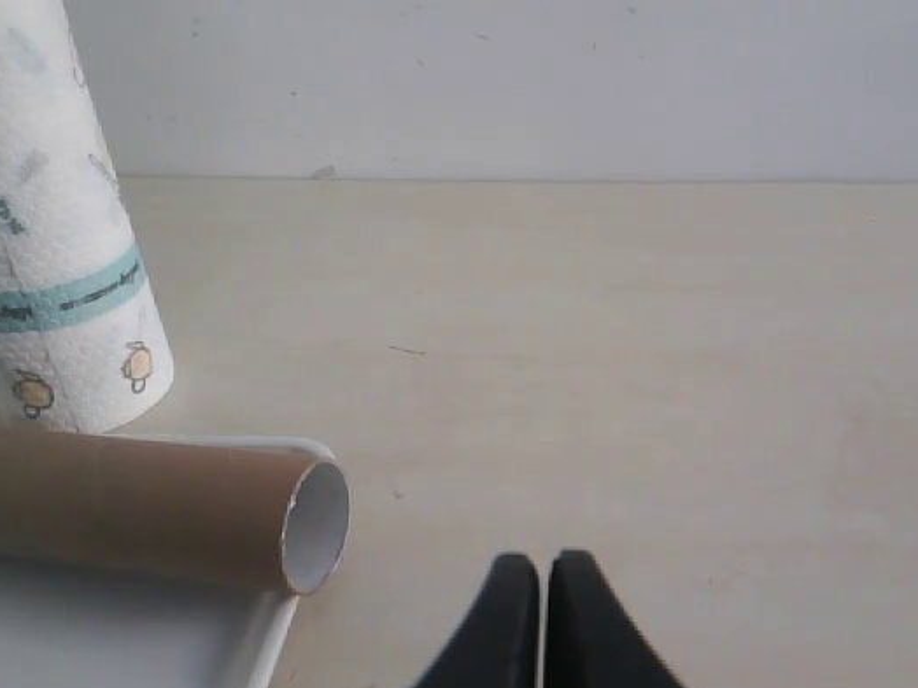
Q1. Left or right: where is the tray at pixel column 130, row 681 relative to the jaws?
A1. left

Q2. Does the roll at pixel column 81, row 345 lie left or right of the jaws?
A2. left

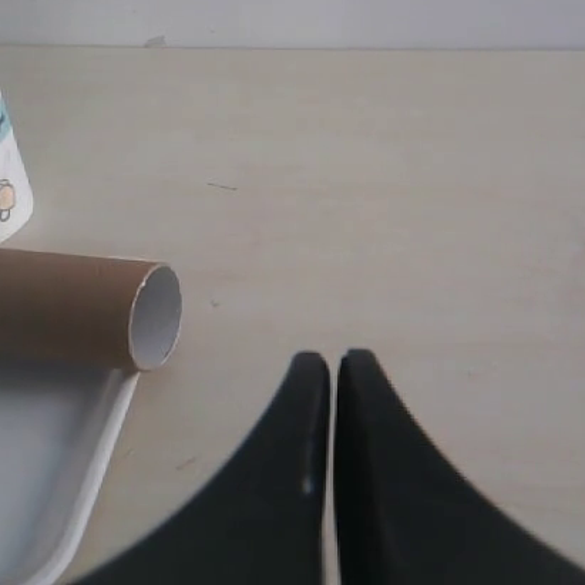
Q3. Left or right: where is the tray at pixel column 2, row 443 relative to the jaws?
A3. left

Q4. Does the cardboard tube at pixel column 2, row 301 lie left or right of the jaws?
A4. left

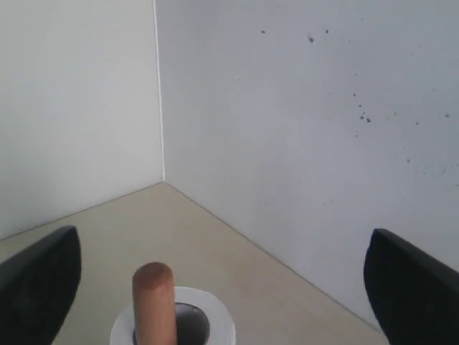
Q5. Left or right: where is the roll at pixel column 204, row 321 relative to the jaws?
A5. left

Q6. Does the cardboard tube at pixel column 153, row 296 lie left or right of the jaws?
A6. left

